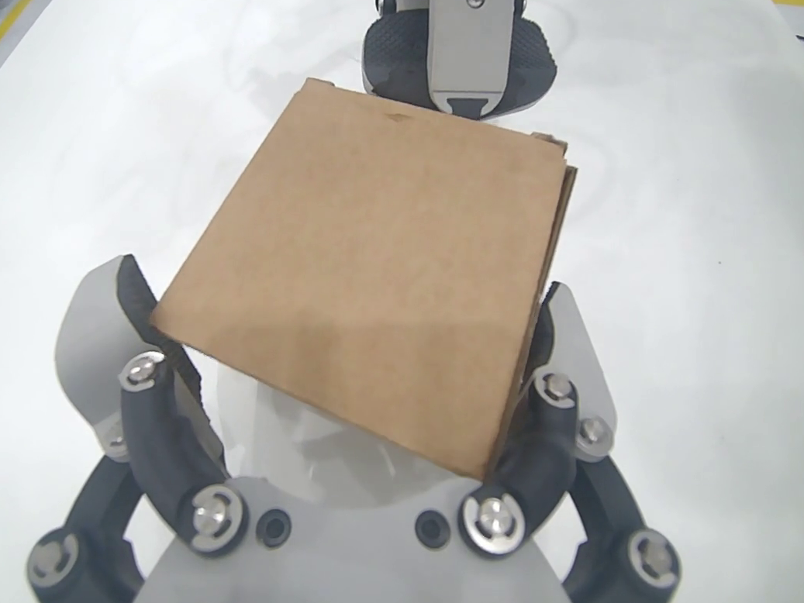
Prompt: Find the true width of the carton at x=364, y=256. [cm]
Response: roughly 8.5 cm

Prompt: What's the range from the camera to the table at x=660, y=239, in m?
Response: roughly 0.170 m

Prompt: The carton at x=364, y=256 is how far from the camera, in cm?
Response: roughly 9.2 cm

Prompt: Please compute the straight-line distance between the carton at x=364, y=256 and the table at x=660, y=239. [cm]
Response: roughly 16.2 cm

